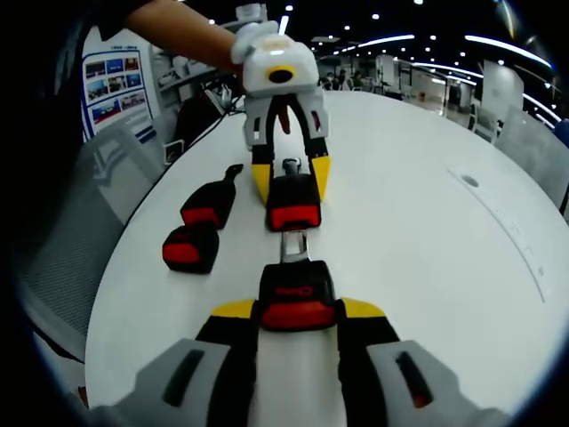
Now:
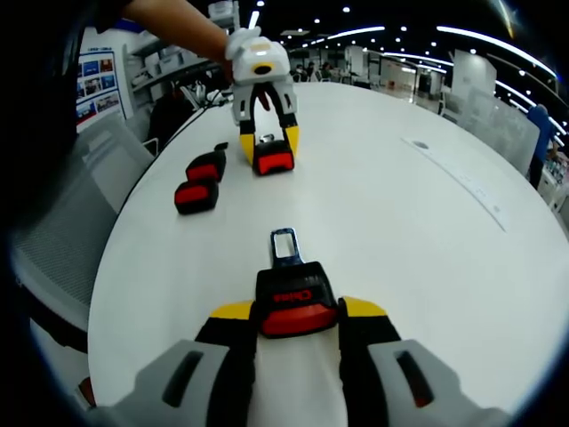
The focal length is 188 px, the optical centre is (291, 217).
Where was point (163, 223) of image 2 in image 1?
[154, 274]
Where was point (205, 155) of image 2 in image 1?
[211, 184]
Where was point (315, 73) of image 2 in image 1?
[346, 81]
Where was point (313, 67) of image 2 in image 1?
[344, 75]
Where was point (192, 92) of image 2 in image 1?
[218, 96]
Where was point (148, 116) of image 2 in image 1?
[175, 116]
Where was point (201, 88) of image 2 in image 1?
[227, 92]
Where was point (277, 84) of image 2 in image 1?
[303, 96]
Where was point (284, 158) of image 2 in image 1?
[309, 213]
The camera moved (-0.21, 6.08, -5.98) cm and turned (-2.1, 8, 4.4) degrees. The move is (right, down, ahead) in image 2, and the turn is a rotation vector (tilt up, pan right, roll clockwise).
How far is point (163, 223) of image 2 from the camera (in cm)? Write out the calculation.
Same point in image 1: (154, 274)
Lens distortion: too large to triangulate
Estimated depth ≈ 19.7 cm
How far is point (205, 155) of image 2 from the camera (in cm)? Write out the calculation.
Same point in image 1: (211, 184)
Lens distortion: too large to triangulate
Estimated depth ≈ 25.7 cm
